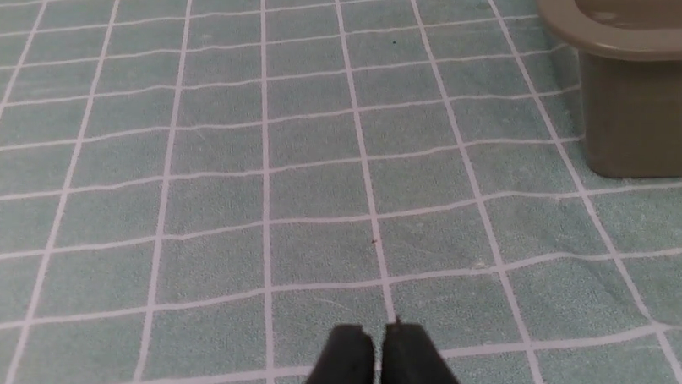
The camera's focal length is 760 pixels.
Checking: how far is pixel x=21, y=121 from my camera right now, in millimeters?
Approximately 408 millimeters.
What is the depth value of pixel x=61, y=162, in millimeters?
Approximately 379 millimeters.
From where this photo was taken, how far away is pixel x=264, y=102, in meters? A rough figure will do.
Approximately 0.41 meters.
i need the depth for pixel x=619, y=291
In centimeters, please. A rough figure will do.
Approximately 29 centimeters.
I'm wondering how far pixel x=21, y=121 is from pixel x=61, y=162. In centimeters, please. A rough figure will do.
Approximately 5 centimeters.
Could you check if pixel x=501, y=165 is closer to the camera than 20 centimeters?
No.
